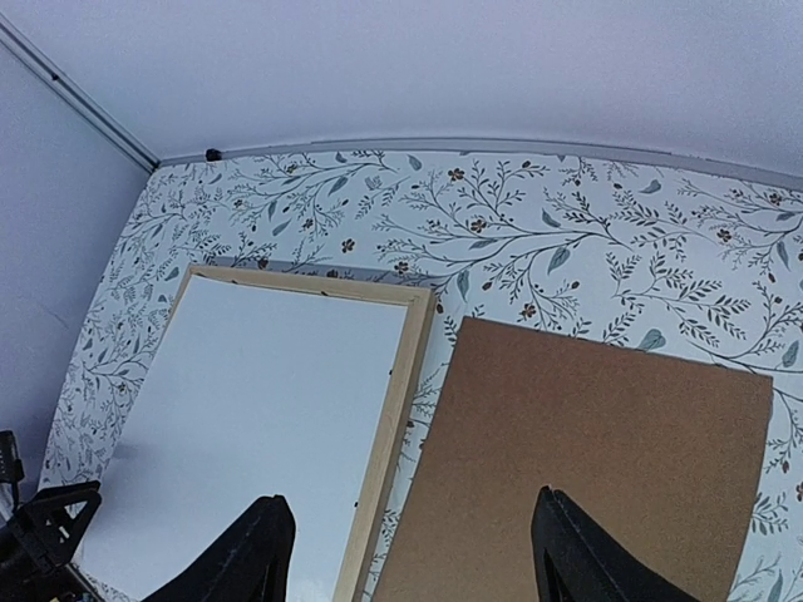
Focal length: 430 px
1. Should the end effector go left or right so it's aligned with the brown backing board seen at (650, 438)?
right
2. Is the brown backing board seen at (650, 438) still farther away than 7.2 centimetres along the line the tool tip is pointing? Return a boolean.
true
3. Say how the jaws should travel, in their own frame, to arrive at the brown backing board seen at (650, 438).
right 20.5 centimetres; down 14.6 centimetres; forward 16.1 centimetres
